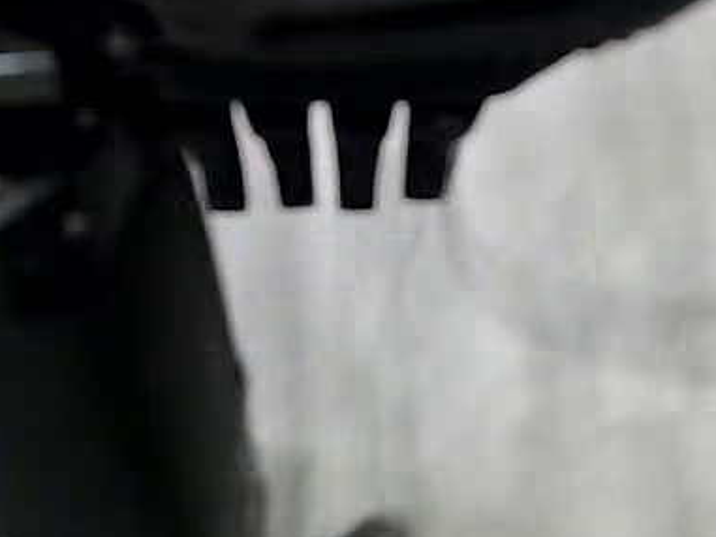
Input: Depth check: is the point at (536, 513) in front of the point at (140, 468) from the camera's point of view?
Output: nope
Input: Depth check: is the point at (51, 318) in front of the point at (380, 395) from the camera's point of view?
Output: yep
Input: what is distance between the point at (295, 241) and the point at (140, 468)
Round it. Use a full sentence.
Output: In the real scene, the point at (295, 241) and the point at (140, 468) are separated by 0.56 m, point to point.
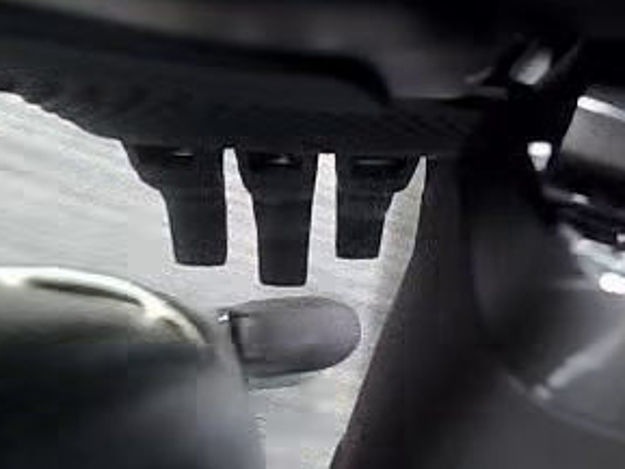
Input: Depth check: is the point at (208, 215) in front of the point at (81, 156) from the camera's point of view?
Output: yep
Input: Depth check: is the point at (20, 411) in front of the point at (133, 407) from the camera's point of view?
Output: yep
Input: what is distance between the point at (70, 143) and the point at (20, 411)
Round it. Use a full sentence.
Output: In the real scene, the point at (70, 143) and the point at (20, 411) are separated by 0.53 m, point to point.
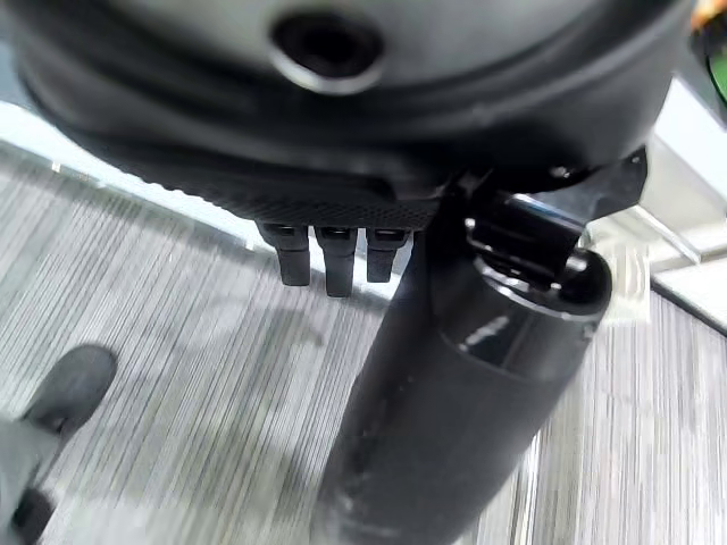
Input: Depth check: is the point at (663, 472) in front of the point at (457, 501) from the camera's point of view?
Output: nope
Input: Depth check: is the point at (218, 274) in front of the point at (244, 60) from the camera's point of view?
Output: nope
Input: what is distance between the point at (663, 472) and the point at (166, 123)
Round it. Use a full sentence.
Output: In the real scene, the point at (663, 472) and the point at (166, 123) are separated by 1.34 m, point to point.
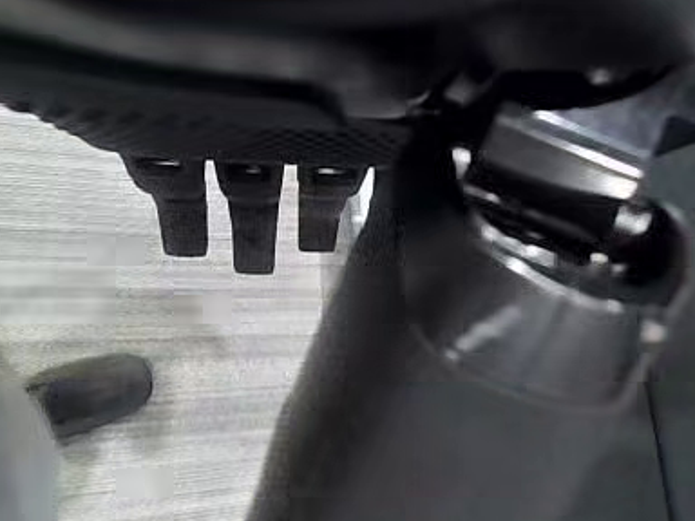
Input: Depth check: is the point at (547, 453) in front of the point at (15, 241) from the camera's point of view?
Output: yep
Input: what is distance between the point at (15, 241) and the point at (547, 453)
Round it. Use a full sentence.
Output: In the real scene, the point at (15, 241) and the point at (547, 453) are separated by 0.60 m, point to point.
